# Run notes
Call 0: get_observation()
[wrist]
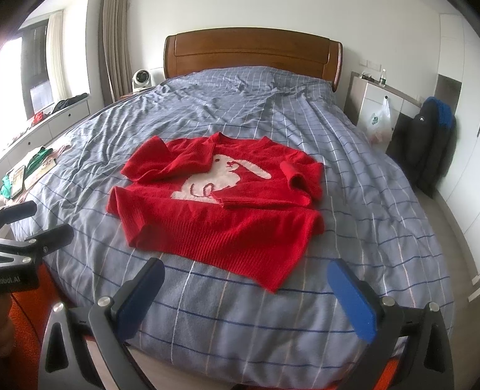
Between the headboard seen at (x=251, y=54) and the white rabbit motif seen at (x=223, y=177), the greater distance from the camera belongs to the headboard.
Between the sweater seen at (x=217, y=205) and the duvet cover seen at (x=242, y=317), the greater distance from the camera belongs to the sweater.
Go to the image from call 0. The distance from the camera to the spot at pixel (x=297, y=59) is 54.0in.
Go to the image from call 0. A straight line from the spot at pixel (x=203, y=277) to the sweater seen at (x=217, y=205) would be 4.0in long.
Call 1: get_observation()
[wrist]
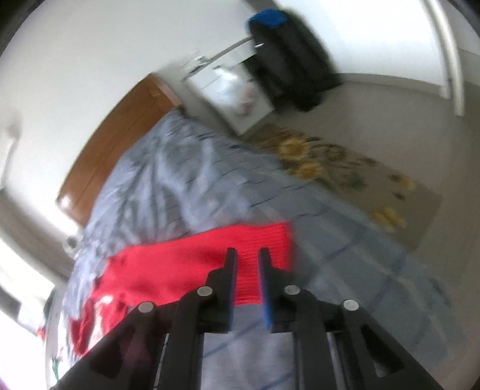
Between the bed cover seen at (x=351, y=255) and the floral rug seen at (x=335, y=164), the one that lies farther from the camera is the floral rug.
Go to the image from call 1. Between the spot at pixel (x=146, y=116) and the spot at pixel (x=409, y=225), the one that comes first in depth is the spot at pixel (x=409, y=225).
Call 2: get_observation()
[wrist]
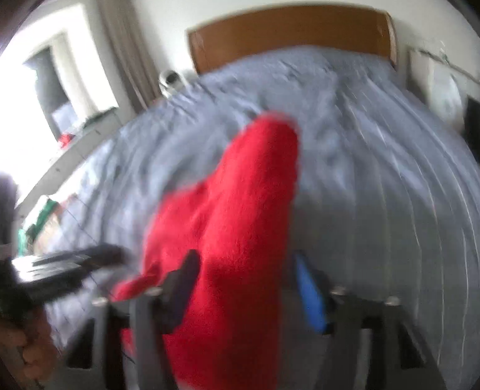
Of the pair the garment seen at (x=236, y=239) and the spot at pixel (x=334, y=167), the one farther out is the spot at pixel (x=334, y=167).
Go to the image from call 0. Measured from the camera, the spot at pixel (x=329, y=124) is 25.5in away.
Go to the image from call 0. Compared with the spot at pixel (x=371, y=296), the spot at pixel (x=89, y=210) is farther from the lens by 8.8in.
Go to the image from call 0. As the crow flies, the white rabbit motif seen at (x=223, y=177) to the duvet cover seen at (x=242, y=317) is 9.7in.
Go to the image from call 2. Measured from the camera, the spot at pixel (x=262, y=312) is 4.4in away.
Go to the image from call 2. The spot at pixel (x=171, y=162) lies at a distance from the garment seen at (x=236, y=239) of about 13.0in.
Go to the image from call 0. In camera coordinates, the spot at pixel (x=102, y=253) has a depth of 9.3in.
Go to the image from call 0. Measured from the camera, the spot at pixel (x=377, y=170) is 16.0in away.
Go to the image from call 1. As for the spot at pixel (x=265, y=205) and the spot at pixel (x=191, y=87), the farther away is the spot at pixel (x=191, y=87).
